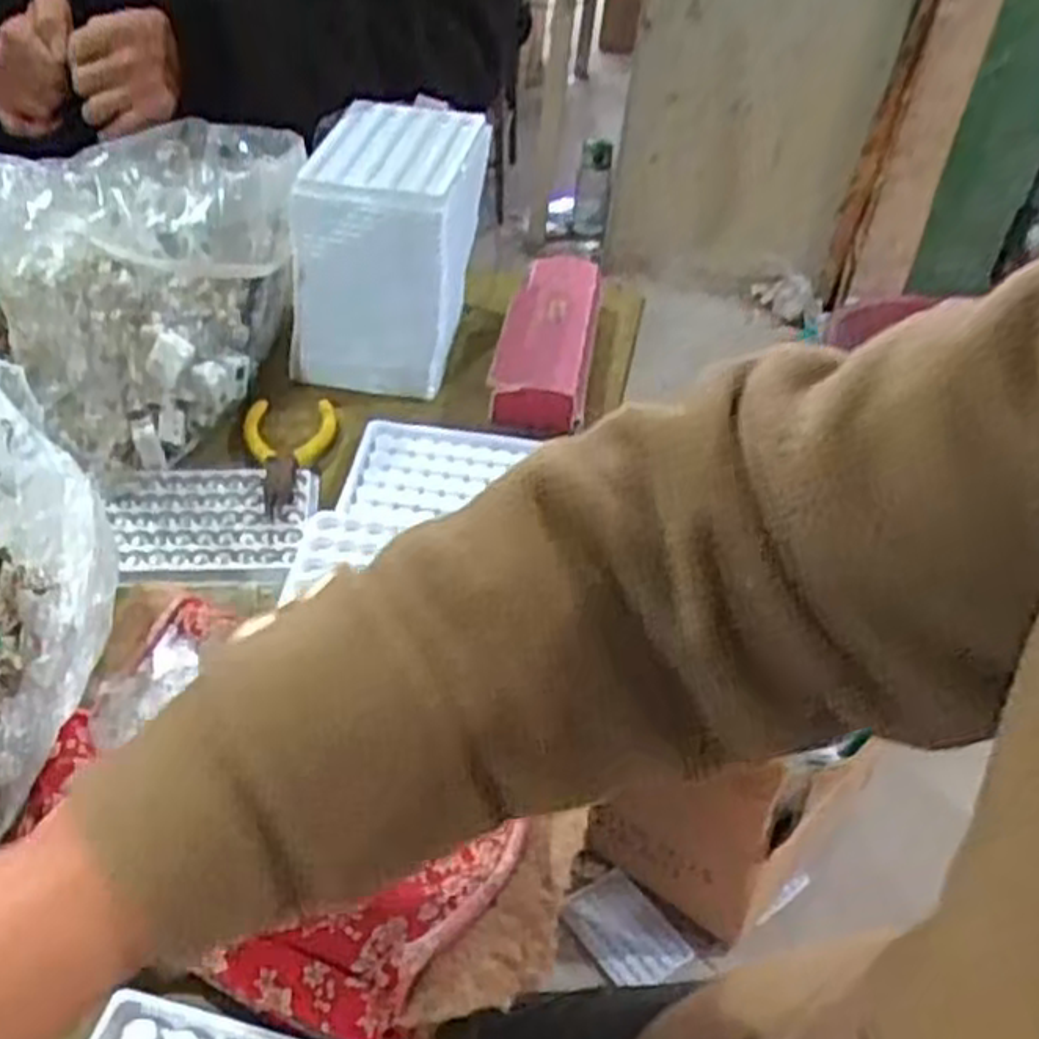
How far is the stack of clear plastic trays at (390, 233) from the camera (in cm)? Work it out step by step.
Edges: (401, 103), (353, 392)
Actual size across the line of sight ≈ 18.3 cm
Size in pixels = √((401 − 353)² + (392 − 103)²) = 293 px
Focal length ≈ 1090 px
Depth = focal length × actual size / size in pixels = 1090 × 18.3 / 293 = 68.1 cm
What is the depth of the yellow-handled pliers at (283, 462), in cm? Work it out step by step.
Edges: (269, 399), (269, 516)
Actual size across the line of sight ≈ 6.8 cm
Size in pixels = 516 − 399 = 117 px
Depth = focal length × actual size / size in pixels = 1090 × 6.8 / 117 = 63.4 cm
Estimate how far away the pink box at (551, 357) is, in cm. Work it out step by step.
Edges: (560, 253), (534, 436)
Actual size across the line of sight ≈ 12.0 cm
Size in pixels = √((560 − 534)² + (436 − 253)²) = 185 px
Depth = focal length × actual size / size in pixels = 1090 × 12.0 / 185 = 70.7 cm
